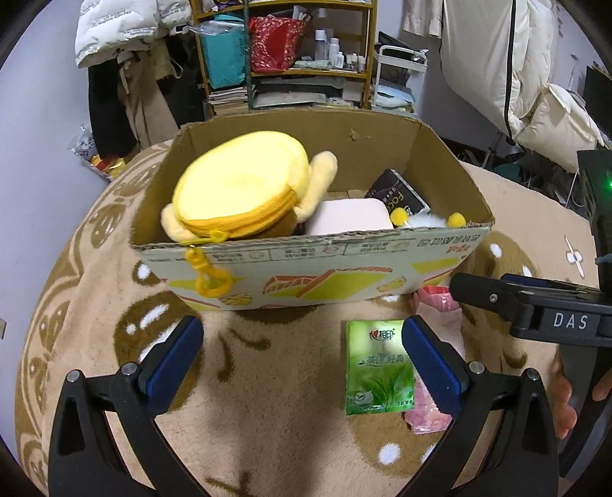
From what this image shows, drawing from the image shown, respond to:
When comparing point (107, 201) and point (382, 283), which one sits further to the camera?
point (107, 201)

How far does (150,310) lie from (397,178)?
291mm

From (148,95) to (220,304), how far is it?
1.02 m

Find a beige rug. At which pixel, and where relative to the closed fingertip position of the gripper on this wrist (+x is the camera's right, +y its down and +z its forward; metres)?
(268, 421), offset (-0.028, 0.105, 0.023)

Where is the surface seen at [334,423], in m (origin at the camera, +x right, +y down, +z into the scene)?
(0.026, 0.141, 0.153)

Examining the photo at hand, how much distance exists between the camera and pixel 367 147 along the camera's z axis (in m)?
0.23

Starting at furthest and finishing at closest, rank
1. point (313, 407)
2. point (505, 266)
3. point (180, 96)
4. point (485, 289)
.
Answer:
point (180, 96) > point (505, 266) > point (313, 407) > point (485, 289)

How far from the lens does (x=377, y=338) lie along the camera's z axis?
164 millimetres

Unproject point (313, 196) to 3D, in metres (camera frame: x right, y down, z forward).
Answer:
(0.006, -0.030, 0.132)

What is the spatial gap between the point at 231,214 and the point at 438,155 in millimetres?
198

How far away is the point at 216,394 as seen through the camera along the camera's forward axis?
16.3 centimetres

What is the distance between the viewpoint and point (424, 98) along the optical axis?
3.145 ft

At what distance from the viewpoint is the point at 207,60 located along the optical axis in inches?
25.53

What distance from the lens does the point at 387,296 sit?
8.51 inches

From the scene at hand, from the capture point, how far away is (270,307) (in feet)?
0.66

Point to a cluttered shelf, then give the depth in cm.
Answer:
(287, 57), 70.2 cm

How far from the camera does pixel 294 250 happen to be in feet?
0.40

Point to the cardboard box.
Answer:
[306, 275]

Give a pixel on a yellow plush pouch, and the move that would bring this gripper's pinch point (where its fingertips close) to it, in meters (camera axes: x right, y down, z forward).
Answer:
[241, 191], offset (-0.031, -0.064, -0.015)

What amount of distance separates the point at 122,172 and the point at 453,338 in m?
0.63

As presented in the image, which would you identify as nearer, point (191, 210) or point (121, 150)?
point (191, 210)

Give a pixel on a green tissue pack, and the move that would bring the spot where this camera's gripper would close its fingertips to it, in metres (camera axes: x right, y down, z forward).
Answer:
(379, 367), offset (0.056, 0.052, 0.021)
